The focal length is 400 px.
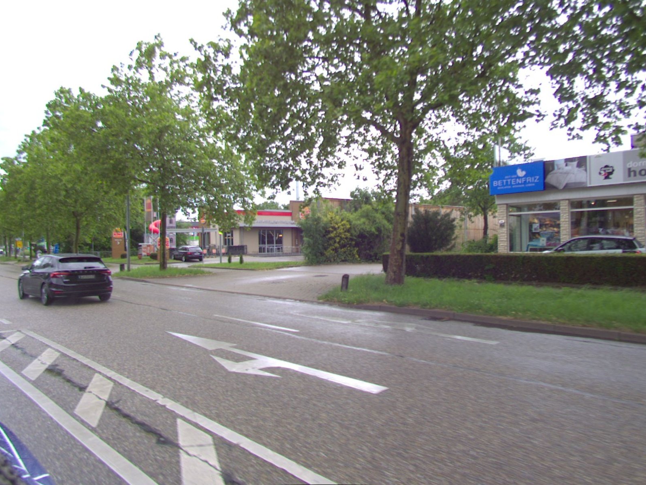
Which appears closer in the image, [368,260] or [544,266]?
[544,266]

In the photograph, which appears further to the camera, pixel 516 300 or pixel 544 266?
pixel 544 266

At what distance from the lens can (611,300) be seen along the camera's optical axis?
28.8ft

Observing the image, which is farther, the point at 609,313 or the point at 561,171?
the point at 561,171

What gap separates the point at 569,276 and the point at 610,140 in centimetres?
425

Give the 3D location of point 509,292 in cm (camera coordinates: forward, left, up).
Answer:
(983, -457, -120)

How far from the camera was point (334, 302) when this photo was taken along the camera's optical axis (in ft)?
37.7

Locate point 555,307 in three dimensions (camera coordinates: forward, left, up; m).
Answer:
(8.21, -4.78, -1.30)

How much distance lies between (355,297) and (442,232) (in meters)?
7.79

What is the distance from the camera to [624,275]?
38.2 ft

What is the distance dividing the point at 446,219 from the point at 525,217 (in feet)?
31.7

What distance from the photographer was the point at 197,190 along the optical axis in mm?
21298

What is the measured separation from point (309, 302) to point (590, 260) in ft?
28.1

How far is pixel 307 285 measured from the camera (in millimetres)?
16465

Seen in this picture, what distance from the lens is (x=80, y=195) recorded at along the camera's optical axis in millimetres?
32614

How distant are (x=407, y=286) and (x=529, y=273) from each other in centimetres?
469

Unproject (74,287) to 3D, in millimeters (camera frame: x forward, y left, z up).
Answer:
(10456, 6407, -1140)

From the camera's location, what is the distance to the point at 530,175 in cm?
2079

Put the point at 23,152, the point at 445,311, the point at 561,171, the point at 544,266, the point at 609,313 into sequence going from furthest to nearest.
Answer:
the point at 23,152
the point at 561,171
the point at 544,266
the point at 445,311
the point at 609,313

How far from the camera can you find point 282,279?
19088 millimetres

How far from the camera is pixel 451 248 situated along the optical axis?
17.7 meters

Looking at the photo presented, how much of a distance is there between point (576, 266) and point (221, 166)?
66.8 ft

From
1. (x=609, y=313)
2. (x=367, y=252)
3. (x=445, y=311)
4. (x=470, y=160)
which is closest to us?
(x=609, y=313)
